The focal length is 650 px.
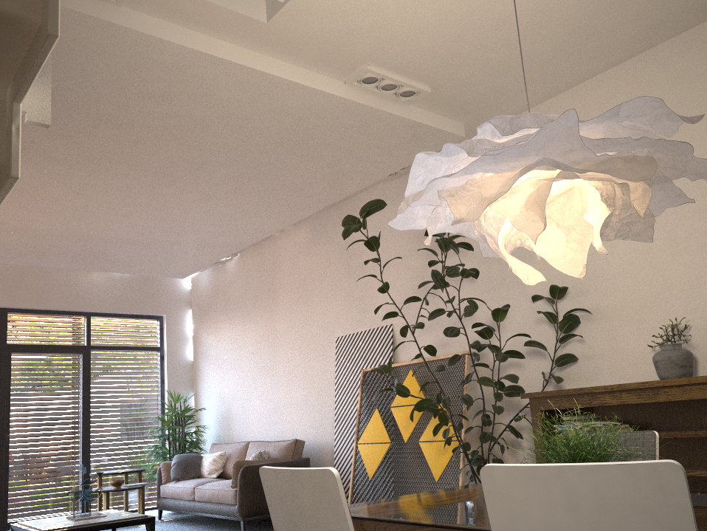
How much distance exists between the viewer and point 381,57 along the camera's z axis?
15.4 ft

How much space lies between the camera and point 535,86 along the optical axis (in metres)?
5.26

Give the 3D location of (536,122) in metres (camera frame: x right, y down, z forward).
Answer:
(0.52, -0.40, 1.88)

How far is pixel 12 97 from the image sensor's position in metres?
1.42

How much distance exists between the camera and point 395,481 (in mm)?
5989

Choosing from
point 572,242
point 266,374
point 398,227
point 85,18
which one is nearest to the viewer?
point 572,242

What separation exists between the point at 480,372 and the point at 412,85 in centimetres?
250

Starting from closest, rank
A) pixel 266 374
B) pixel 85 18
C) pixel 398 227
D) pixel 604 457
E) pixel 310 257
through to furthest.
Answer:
1. pixel 604 457
2. pixel 398 227
3. pixel 85 18
4. pixel 310 257
5. pixel 266 374

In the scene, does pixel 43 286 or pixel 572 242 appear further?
pixel 43 286

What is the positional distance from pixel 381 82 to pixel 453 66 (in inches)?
21.1

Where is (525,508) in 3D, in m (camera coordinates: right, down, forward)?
(0.38, 0.53, 1.41)

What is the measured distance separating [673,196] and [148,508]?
896cm

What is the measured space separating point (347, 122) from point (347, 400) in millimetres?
3095

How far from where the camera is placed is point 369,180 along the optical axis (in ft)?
21.7

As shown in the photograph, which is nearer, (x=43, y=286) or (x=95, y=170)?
(x=95, y=170)

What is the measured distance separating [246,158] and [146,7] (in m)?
2.00

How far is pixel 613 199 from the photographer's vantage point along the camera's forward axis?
2.32m

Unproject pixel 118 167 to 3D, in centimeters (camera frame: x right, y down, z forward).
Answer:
(-209, -87, 586)

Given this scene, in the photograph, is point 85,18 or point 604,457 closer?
point 604,457

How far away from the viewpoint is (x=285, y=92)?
4.81m

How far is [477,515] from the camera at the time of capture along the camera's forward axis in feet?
6.71

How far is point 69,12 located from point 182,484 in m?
5.81

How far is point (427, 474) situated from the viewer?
241 inches
